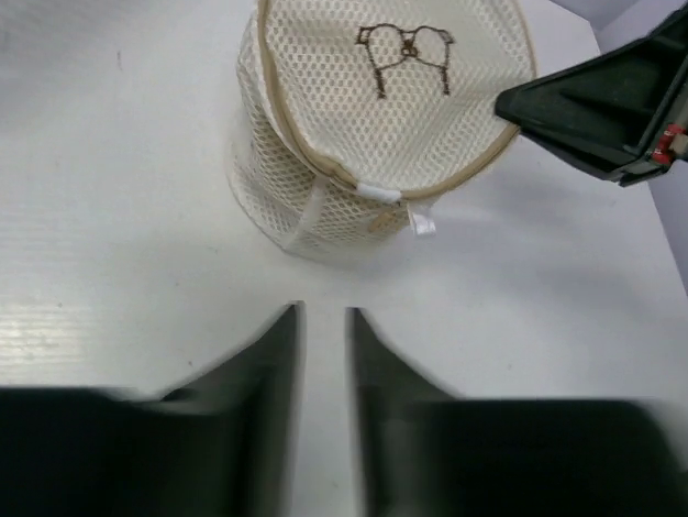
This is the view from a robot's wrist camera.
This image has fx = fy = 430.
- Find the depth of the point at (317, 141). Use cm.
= 21.2
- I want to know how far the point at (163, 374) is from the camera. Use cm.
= 25.6
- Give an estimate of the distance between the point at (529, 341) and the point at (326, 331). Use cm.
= 22.2
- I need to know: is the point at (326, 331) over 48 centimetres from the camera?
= no
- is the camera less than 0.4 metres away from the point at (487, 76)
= yes
